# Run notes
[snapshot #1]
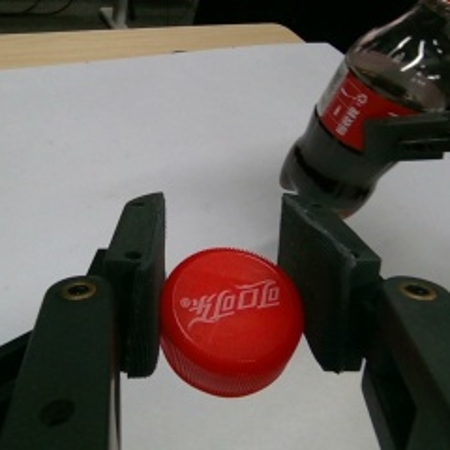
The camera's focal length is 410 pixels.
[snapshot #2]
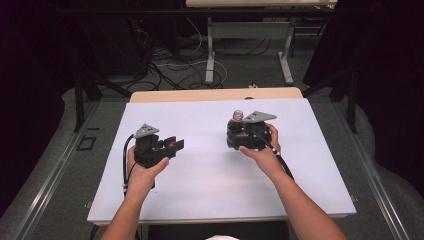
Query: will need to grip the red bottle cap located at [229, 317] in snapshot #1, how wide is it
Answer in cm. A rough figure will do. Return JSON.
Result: {"answer_cm": 3}
